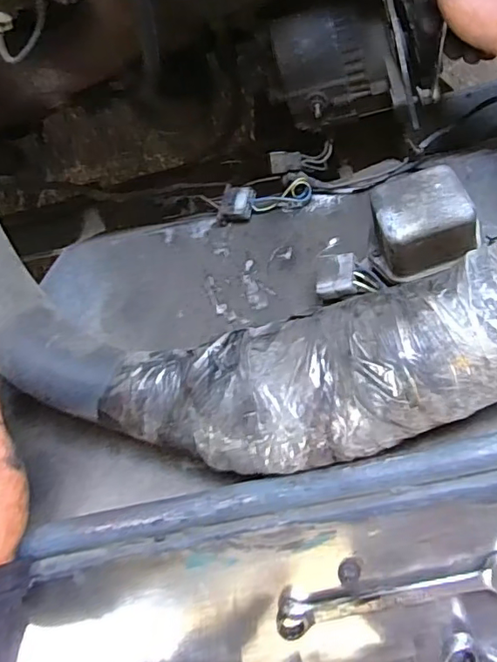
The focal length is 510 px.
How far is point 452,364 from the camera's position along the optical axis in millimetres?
265

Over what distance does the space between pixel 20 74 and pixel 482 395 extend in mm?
419

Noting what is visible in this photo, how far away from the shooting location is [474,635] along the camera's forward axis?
13.34 inches

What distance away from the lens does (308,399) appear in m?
0.301

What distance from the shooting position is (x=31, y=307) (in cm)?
39.3

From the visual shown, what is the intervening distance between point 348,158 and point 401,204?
0.721 feet

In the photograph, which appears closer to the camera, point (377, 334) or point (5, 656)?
point (377, 334)

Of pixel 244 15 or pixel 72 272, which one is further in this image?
pixel 244 15

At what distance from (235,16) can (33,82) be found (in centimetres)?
31.5

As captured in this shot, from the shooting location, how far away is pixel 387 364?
0.910 ft

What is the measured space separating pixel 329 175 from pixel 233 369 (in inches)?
11.34

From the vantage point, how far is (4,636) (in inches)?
13.64

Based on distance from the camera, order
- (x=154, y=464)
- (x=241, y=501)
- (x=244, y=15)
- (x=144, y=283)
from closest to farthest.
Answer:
(x=241, y=501) → (x=154, y=464) → (x=144, y=283) → (x=244, y=15)

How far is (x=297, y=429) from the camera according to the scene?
30.3 centimetres

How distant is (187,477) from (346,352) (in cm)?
15.0

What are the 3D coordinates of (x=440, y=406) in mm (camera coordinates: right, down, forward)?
(106, 38, 282)

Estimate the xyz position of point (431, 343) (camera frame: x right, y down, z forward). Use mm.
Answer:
(97, 5, 266)

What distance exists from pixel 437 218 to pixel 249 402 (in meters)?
0.159

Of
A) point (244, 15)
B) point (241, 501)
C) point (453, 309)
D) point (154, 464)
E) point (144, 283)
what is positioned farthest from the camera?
point (244, 15)

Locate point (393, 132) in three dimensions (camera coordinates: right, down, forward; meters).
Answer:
(0.154, -0.211, 0.496)

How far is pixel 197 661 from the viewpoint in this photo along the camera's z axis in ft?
1.343

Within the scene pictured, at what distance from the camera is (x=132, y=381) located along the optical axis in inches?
14.00

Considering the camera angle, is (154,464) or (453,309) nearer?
(453,309)
